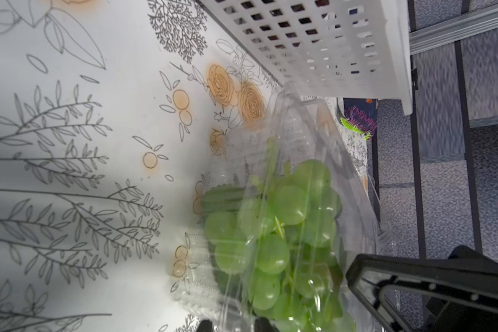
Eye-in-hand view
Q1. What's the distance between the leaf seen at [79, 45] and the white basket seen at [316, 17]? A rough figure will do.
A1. Approximately 12 cm

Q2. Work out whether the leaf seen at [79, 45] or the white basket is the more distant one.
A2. The white basket

